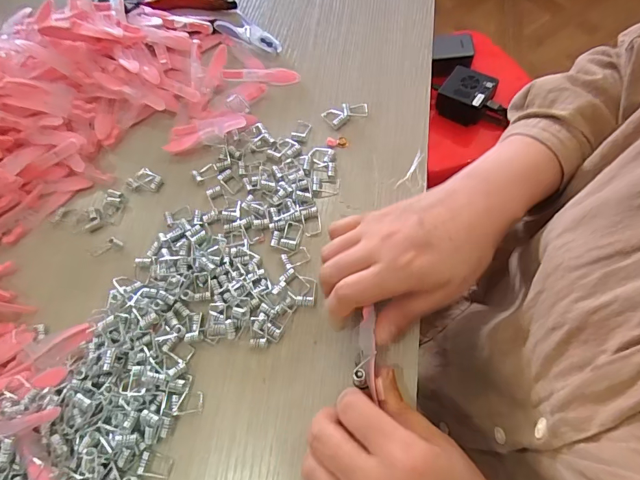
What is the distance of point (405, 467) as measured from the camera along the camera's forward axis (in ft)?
0.676

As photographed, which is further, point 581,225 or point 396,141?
point 396,141

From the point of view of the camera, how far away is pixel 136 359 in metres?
0.299

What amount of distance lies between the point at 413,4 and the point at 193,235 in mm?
332

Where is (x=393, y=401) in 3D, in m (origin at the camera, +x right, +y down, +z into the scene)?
(0.045, 0.100, 0.249)

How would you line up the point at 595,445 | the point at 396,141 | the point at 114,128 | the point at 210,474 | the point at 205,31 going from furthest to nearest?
the point at 205,31 > the point at 114,128 > the point at 396,141 > the point at 210,474 > the point at 595,445

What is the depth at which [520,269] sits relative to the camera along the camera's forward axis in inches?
12.19

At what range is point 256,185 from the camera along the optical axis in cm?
35.2

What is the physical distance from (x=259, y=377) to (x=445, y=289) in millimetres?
145

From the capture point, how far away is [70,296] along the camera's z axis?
344 millimetres

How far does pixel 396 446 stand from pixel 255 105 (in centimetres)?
31.9

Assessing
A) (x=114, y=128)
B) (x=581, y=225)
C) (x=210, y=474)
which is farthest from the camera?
(x=114, y=128)

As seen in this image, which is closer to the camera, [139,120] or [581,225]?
[581,225]

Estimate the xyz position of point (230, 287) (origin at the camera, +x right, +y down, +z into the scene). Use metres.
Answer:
(-0.070, 0.037, 0.314)

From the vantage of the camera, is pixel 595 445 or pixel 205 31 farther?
pixel 205 31

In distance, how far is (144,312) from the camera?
0.310 meters

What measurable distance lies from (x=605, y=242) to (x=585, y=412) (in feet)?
0.272

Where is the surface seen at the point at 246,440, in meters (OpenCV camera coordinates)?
(-0.050, 0.137, 0.275)

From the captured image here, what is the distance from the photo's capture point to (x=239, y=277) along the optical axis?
1.037 ft

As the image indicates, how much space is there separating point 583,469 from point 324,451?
4.89 inches

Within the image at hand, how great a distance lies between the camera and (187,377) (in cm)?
29.5

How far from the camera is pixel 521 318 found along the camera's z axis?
24.6 cm

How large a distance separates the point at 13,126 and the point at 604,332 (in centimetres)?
48.5
